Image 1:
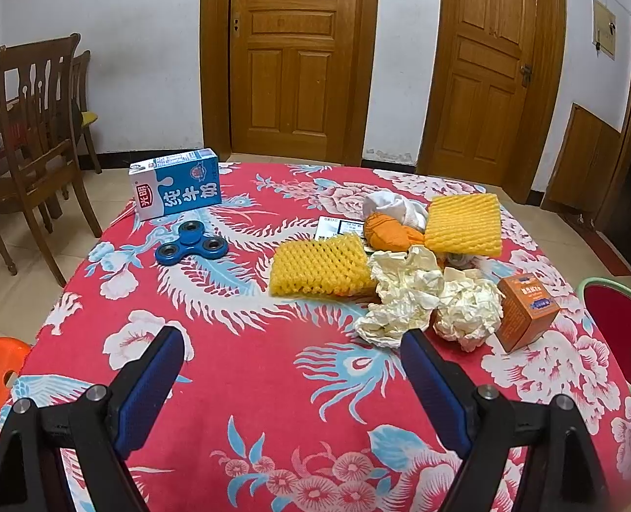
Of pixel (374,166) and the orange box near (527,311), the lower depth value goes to the orange box near (527,311).
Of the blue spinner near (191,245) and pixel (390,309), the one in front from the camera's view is pixel (390,309).
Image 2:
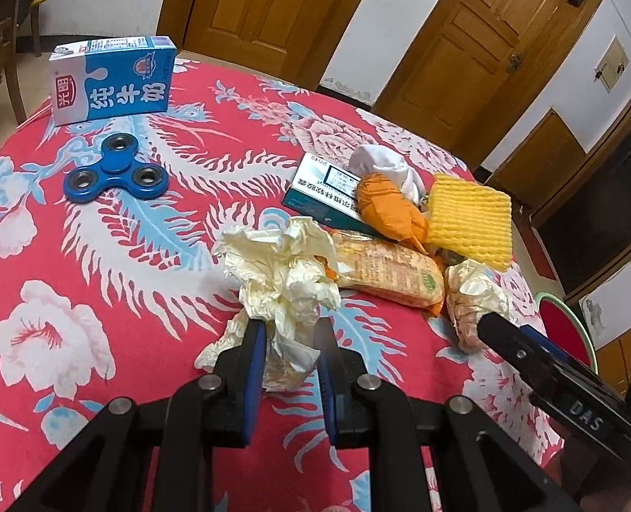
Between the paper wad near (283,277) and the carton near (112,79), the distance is 214 millimetres.
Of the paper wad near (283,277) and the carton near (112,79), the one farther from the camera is the carton.
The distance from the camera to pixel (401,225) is 191 millimetres.
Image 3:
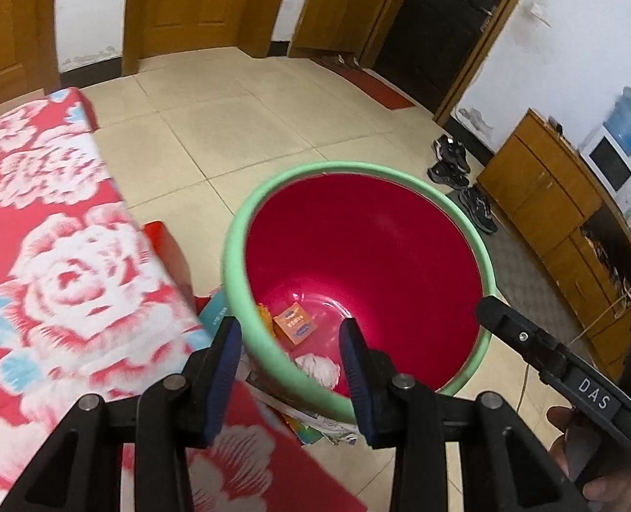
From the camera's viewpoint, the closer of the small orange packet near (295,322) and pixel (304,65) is the small orange packet near (295,322).
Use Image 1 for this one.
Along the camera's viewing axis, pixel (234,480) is 128 millimetres out.
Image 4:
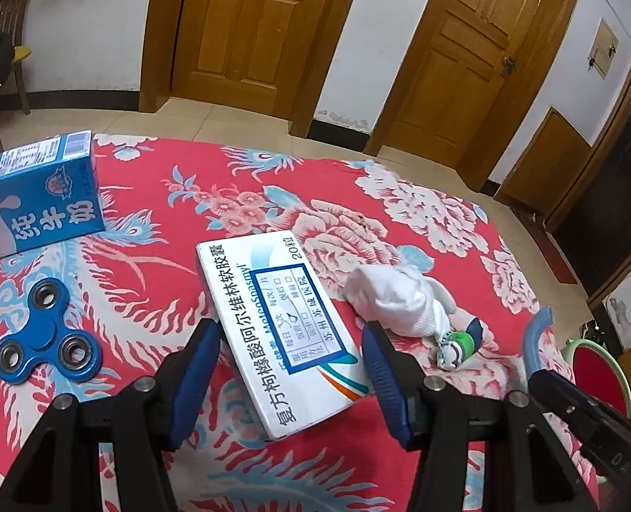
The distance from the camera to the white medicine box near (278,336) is 114 millimetres.
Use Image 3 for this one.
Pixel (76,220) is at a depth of 143 millimetres.
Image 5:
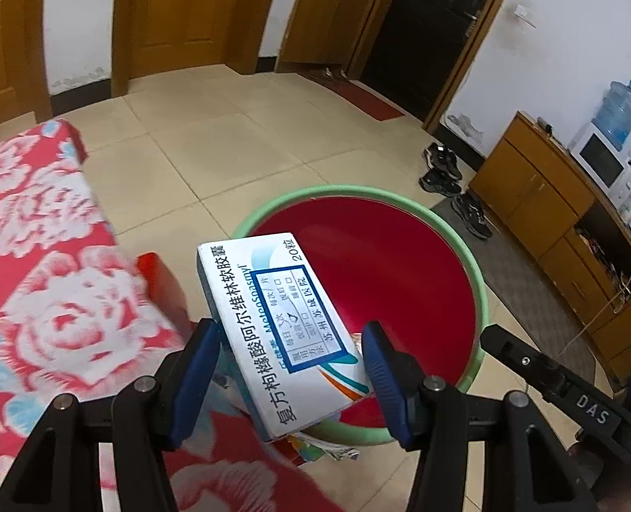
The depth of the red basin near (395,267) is 361 millimetres.
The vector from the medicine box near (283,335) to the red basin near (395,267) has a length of 271 millimetres.
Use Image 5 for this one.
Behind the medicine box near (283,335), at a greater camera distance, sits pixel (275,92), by 1528 millimetres.
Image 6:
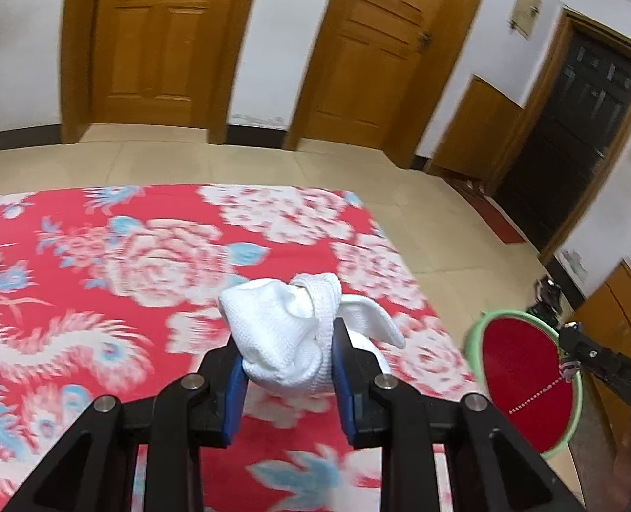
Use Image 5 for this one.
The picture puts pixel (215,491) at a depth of 104 millimetres.
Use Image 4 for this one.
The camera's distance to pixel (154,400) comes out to 66 millimetres.
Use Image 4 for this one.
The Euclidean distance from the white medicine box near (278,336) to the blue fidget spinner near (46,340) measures 127 millimetres.
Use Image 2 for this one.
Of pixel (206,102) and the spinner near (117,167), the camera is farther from pixel (206,102).
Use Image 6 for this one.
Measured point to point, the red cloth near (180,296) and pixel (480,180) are 2817 millimetres apart.
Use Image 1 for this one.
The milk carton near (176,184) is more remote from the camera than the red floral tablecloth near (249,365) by 125 millimetres.
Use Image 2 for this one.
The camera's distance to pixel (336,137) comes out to 308 millimetres.
